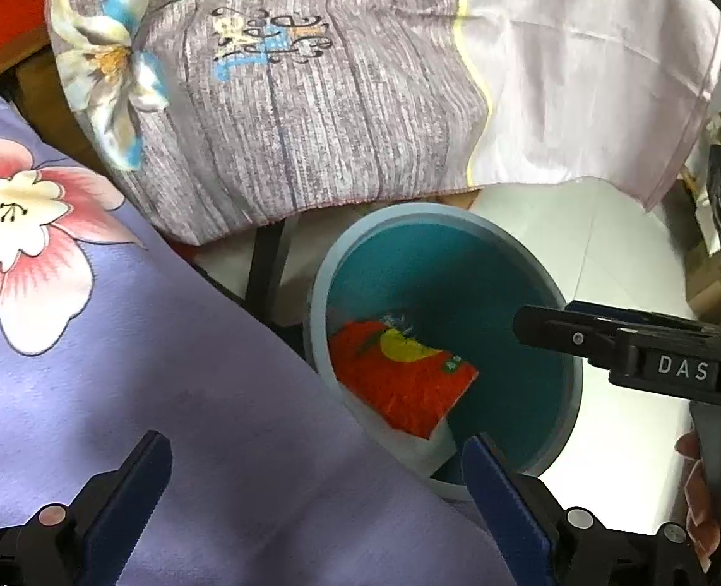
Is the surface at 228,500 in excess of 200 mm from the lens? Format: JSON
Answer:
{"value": false}
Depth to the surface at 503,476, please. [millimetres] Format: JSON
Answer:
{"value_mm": 86}
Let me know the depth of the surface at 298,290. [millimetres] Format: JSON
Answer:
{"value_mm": 620}
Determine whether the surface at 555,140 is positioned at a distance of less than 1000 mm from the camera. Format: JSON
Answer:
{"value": true}
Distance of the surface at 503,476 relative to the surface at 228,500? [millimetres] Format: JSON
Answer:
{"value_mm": 99}
